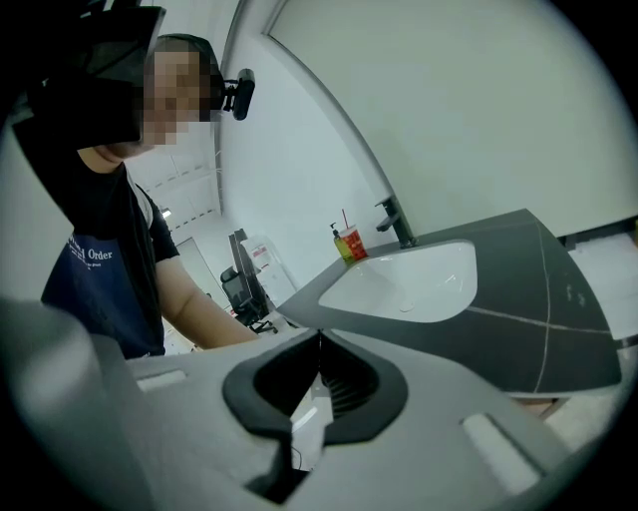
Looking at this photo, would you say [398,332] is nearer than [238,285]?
Yes

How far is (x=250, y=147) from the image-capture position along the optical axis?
42.83 inches

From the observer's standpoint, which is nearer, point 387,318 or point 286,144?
point 387,318

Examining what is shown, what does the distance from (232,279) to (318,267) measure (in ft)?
5.154

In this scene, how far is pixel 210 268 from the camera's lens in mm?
3408

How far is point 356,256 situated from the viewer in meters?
0.652

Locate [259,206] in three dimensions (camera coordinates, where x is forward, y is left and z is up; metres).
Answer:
(1.552, 0.663, 0.541)

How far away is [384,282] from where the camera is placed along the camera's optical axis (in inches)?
20.20

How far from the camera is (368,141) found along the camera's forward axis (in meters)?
0.590

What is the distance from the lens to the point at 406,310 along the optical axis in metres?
0.407

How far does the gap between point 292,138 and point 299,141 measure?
2.69 inches

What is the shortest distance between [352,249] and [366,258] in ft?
0.242

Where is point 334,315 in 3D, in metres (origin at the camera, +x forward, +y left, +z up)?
(0.358, -0.037, -0.152)

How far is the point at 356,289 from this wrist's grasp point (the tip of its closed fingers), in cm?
43.9

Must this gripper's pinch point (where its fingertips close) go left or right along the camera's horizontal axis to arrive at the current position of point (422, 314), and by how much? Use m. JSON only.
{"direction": "right", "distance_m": 0.297}

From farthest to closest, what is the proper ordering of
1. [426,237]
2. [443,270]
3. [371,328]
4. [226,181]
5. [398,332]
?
[226,181]
[426,237]
[443,270]
[371,328]
[398,332]

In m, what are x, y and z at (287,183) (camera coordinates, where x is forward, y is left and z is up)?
(0.984, 0.225, 0.505)

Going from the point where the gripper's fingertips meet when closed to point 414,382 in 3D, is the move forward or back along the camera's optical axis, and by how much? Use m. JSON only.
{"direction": "back", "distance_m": 0.062}

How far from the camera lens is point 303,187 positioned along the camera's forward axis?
2.916ft

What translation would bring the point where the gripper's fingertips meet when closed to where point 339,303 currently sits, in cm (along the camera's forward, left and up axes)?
(37.1, -7.2, -10.8)

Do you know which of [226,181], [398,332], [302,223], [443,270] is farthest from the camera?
[226,181]

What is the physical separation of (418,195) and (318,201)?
0.532 meters

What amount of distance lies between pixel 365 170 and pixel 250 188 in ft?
4.481

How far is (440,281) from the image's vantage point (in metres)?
0.364

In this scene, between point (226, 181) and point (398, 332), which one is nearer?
point (398, 332)

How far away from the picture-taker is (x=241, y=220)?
2.425 meters

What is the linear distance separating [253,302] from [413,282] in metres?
1.964
